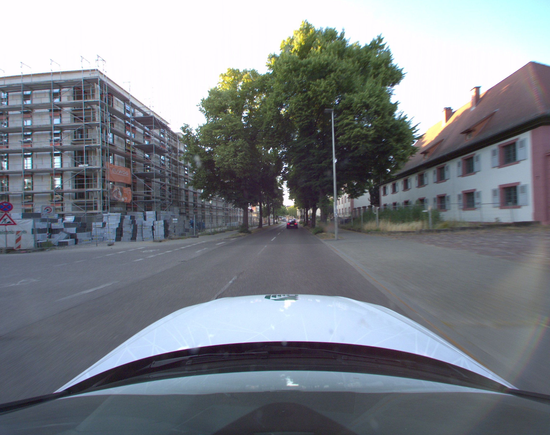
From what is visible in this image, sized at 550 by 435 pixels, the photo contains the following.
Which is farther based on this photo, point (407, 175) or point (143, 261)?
point (407, 175)

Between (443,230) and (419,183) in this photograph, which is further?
(419,183)

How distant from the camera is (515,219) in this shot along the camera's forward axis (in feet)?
46.0

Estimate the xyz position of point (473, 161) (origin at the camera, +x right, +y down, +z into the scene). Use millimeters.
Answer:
(16230, -4496, 17126)

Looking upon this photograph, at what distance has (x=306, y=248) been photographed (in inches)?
402

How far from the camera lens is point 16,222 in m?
12.2

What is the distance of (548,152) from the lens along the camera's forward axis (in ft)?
40.2

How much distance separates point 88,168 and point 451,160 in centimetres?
3374

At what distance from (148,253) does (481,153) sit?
24548mm

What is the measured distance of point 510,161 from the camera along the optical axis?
14.4 meters

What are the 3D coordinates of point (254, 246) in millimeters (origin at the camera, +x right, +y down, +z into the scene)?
(-1362, 1660, 11421)

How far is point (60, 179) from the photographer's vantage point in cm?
2009

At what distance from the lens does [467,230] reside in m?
12.9

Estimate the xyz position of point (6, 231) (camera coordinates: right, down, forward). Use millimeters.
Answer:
(-16231, 901, 12250)

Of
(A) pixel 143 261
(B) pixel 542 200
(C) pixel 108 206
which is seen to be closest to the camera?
(A) pixel 143 261

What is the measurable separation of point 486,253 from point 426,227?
7990 mm

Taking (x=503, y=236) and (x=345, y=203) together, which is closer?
(x=503, y=236)

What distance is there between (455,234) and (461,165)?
1015 centimetres

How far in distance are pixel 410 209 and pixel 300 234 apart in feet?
33.6

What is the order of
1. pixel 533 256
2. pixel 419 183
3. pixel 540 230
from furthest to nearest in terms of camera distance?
pixel 419 183 > pixel 540 230 > pixel 533 256

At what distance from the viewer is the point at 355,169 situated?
58.0ft

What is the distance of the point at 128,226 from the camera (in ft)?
61.7

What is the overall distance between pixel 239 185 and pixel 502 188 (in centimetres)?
2294
